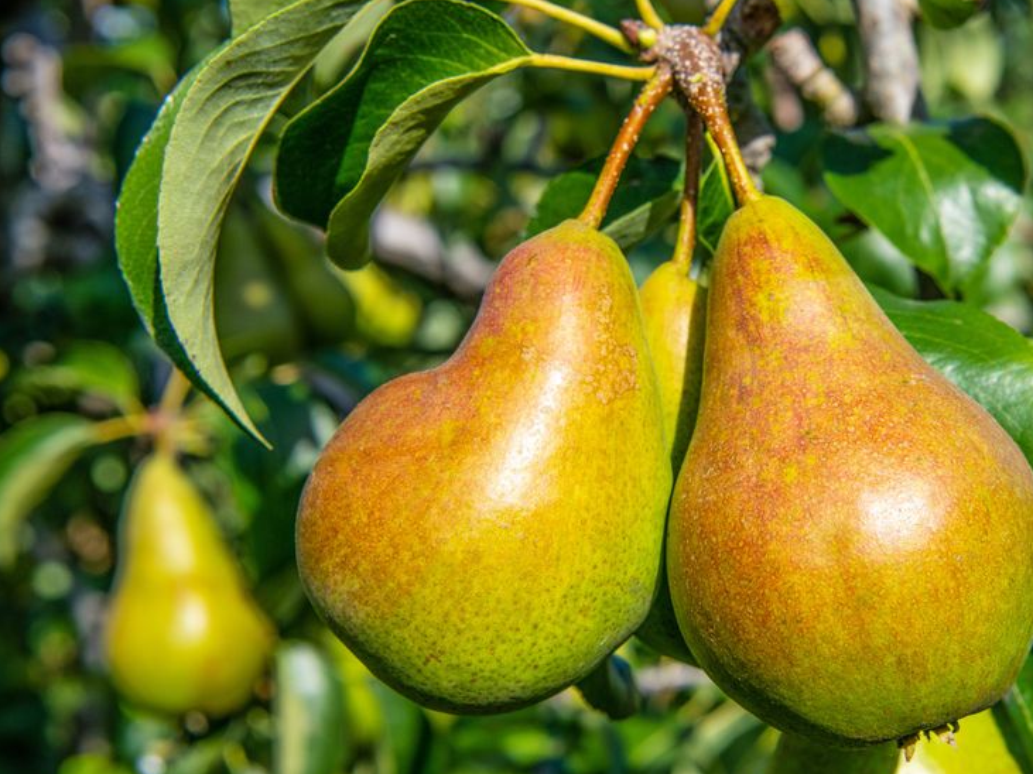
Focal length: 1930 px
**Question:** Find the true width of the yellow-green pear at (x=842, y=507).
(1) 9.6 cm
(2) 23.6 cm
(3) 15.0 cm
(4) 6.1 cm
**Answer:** (4)

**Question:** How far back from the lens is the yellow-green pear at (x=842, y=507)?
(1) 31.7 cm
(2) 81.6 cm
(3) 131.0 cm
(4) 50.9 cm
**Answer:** (1)

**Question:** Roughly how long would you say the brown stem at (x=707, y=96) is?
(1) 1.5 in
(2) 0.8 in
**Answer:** (1)

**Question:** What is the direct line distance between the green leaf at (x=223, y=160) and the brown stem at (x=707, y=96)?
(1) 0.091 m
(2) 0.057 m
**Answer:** (1)

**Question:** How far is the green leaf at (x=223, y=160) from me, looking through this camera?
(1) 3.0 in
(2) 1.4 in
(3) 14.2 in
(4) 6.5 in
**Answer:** (3)

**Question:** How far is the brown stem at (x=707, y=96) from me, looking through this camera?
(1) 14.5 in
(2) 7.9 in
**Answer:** (1)

